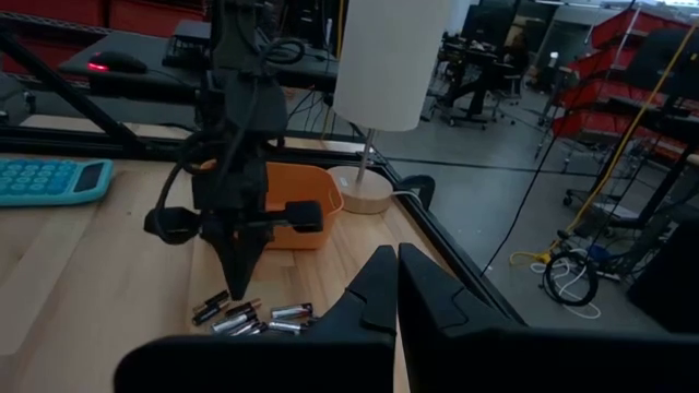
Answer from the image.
Input: What distance separates the spot at x=489, y=108 from the spot at x=497, y=140? Report lengths in m. No need to be exact. Just the number.
Output: 1.1
Input: Tell me how far it is between the spot at x=661, y=340 and the spot at x=105, y=371. Report lengths in m. No need to be exact. Just the number.
Output: 0.4
Input: Guess how far the spot at x=476, y=22 is from the lens. Report lengths in m. No need to be exact. Just the number.
Output: 4.3
Input: please estimate depth for the spot at x=473, y=275
Report lengths in m. No need to be exact. Just the number.
Output: 0.5
Input: distance from camera to the spot at x=423, y=120? Report lengths in m. No need to be exact. Just the number.
Output: 4.6
